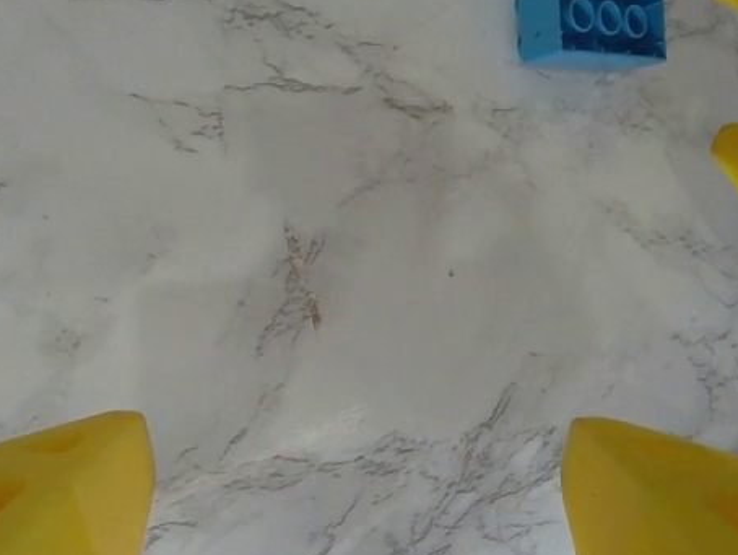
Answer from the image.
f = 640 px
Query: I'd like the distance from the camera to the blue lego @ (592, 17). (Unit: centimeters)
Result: Its depth is about 23.8 centimeters.
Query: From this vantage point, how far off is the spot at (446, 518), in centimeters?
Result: Close to 24.0 centimeters.
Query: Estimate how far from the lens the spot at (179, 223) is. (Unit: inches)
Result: Estimated at 7.2 inches.
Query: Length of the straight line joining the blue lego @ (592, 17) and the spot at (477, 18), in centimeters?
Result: Roughly 4.4 centimeters in a straight line.
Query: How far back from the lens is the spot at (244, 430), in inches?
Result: I'd estimate 7.7 inches.
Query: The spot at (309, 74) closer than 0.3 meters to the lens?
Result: Yep.
